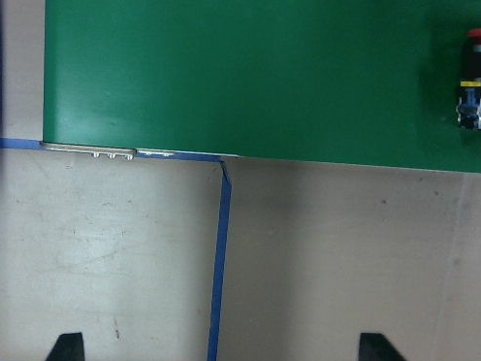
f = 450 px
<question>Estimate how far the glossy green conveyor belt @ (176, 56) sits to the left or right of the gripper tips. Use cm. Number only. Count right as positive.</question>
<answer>-2.6</answer>
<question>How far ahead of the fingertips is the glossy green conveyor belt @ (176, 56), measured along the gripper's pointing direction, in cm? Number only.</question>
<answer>22.4</answer>
